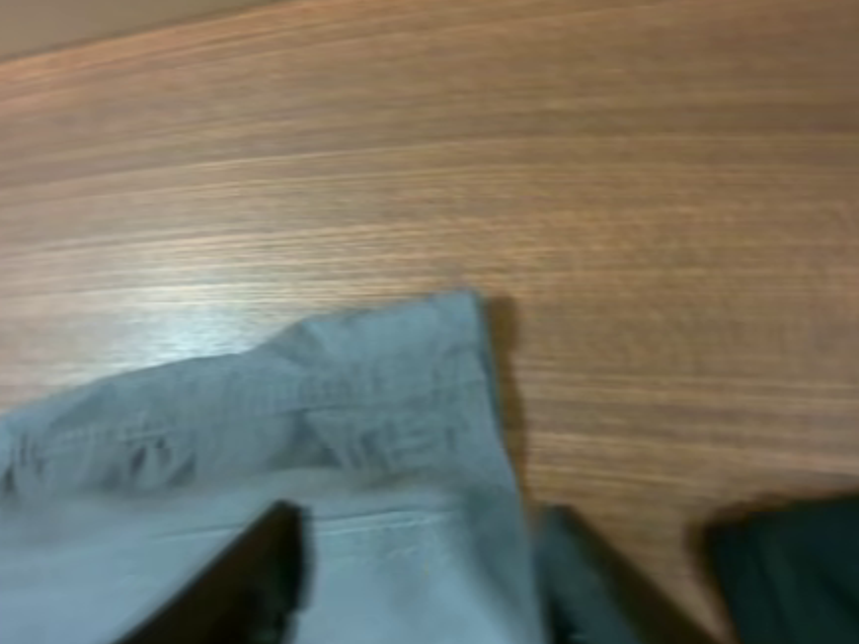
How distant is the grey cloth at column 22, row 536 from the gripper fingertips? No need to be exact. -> That's about 31 cm.
